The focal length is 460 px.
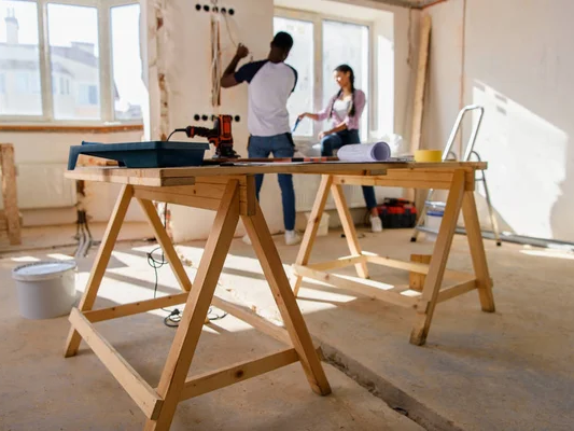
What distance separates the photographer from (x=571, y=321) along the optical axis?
205cm

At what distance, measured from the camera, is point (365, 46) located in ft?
16.7

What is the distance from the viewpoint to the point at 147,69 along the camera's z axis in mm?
3665

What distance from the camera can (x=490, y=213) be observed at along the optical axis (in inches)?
148

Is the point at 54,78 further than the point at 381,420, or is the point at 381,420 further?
the point at 54,78

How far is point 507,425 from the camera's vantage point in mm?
1255

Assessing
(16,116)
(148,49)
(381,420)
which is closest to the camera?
(381,420)

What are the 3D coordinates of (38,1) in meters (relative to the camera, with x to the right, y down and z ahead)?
(-2.70, -2.32, 4.86)

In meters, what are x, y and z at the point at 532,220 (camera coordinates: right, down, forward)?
(2.09, 0.04, 3.94)

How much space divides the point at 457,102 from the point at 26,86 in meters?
4.60

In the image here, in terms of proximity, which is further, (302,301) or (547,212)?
(547,212)

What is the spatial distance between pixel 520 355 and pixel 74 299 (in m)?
2.02

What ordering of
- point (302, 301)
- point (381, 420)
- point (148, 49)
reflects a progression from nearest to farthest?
point (381, 420), point (302, 301), point (148, 49)

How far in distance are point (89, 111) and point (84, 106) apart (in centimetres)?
8

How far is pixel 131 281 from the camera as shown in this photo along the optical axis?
107 inches

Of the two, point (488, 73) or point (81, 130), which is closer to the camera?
point (488, 73)

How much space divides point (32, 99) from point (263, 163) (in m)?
4.77

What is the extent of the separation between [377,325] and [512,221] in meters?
2.68

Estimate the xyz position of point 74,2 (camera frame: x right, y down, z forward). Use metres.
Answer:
(-2.37, -2.37, 5.01)

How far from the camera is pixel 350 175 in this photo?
2137 millimetres

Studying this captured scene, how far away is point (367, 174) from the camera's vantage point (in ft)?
5.50

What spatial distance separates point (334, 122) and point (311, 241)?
2.27 m

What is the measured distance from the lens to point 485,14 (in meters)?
4.21
